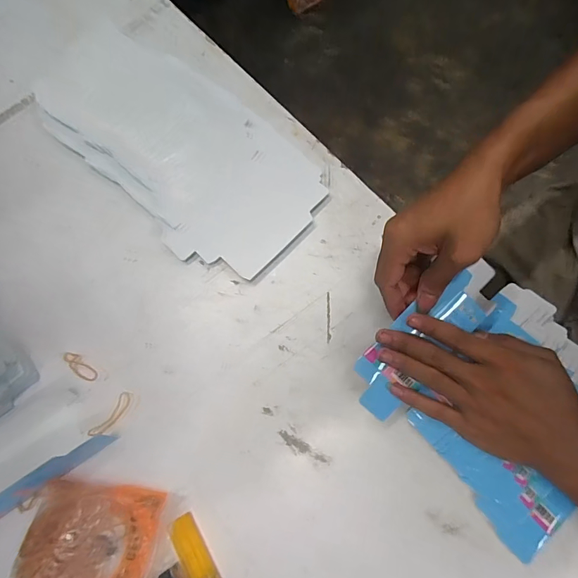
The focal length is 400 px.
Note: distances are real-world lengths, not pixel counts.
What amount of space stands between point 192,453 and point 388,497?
7.34 inches

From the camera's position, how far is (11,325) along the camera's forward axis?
0.44 metres

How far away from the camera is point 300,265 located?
0.42m

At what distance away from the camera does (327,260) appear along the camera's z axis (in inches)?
16.40

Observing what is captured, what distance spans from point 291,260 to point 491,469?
272 mm

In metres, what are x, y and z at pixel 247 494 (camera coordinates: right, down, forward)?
(-0.037, 0.189, 0.363)

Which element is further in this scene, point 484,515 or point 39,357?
point 39,357

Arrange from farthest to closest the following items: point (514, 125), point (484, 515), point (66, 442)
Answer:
1. point (66, 442)
2. point (484, 515)
3. point (514, 125)

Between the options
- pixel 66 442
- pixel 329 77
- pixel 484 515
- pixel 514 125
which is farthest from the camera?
pixel 329 77

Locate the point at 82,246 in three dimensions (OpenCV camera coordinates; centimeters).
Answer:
(-23.0, -4.7, 46.5)

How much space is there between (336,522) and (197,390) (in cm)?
17.9

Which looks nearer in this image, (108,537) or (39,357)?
(108,537)

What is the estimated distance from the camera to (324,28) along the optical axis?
4.148ft

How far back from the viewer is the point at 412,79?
1233mm

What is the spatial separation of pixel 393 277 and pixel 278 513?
0.24 meters

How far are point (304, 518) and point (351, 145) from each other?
41.51 inches

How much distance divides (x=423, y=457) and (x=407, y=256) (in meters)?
0.18

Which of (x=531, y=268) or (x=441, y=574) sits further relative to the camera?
(x=531, y=268)

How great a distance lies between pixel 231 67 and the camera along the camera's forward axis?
0.50 m

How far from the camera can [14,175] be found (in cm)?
49.2

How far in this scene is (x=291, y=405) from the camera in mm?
382

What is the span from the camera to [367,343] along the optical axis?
0.39 metres

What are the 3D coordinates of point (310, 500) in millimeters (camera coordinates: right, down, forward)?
(21, 193, 357)
